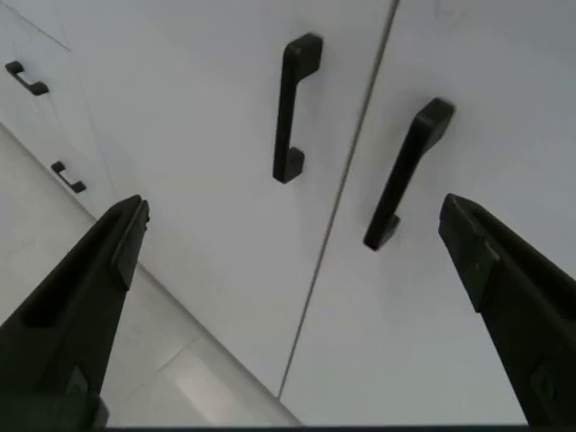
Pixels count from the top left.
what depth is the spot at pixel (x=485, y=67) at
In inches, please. 6.8 inches
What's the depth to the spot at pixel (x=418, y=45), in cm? 18.7 centimeters
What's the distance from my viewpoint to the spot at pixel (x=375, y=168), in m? 0.244 meters
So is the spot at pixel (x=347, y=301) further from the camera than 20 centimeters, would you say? yep
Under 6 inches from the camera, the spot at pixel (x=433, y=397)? nope
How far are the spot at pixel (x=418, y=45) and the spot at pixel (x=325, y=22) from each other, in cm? 5.4 centimeters
